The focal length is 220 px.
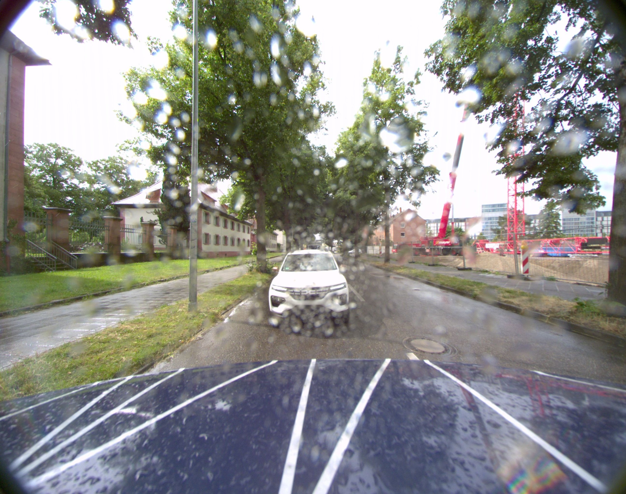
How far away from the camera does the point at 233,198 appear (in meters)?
21.3

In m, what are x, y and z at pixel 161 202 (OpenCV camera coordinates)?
(-19.87, -6.15, 28.64)

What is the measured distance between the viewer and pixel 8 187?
35.7 ft

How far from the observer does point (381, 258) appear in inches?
1107

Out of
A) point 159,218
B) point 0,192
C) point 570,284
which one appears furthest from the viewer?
point 159,218

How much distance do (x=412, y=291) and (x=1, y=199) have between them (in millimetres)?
19404

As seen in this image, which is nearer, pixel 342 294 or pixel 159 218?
pixel 342 294

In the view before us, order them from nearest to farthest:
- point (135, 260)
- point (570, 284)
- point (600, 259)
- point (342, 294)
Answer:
point (342, 294)
point (570, 284)
point (135, 260)
point (600, 259)

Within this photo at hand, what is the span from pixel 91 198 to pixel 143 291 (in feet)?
121

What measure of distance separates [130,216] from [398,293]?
34.8 metres

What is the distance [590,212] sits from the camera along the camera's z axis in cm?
573

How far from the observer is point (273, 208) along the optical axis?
21.4 metres

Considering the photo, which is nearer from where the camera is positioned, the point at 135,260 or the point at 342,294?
the point at 342,294

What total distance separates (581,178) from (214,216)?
3500 cm

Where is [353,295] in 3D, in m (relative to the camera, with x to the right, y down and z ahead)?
(1.35, 1.58, 7.47)

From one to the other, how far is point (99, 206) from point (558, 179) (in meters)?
46.9

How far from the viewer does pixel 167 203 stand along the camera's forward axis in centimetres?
2421

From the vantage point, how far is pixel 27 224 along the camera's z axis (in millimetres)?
11789

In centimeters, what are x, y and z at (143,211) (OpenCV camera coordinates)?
(-2246, -493, 2888)

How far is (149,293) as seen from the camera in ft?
24.9

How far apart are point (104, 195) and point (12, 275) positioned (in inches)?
1269

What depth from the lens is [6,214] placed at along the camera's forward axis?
10757 millimetres

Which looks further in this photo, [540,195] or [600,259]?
[600,259]
